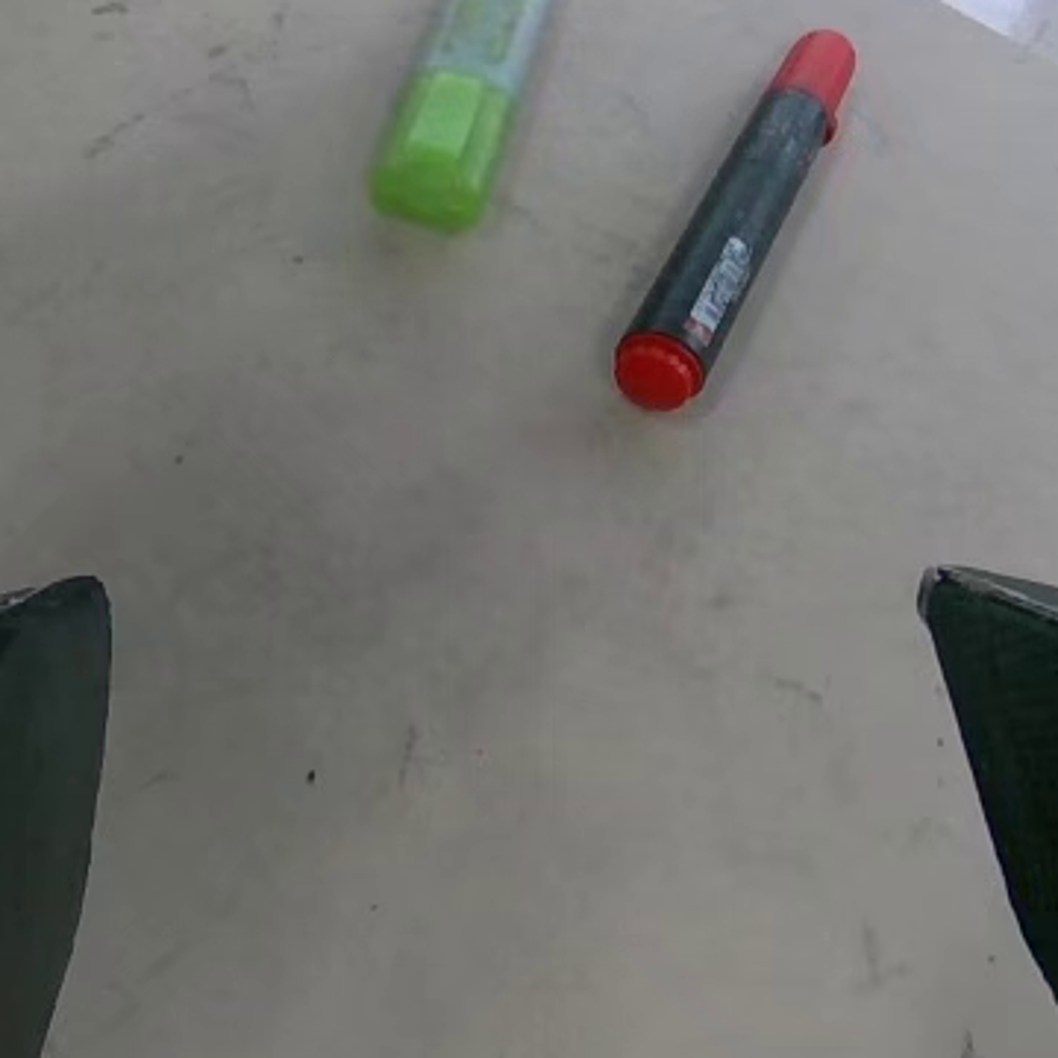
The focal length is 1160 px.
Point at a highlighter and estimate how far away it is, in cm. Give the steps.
Position in the image: (471, 63)
Endpoints: (425, 47), (528, 81)
Apparent size = sqrt((528 - 425)^2 + (81 - 47)^2) = 108 px
Physical size: about 2.2 cm
Distance from the camera = focal length * physical size / apparent size = 1160 * 2.2 / 108 = 23.6 cm
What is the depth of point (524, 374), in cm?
20.8
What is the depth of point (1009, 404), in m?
0.21
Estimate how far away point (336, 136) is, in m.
0.23
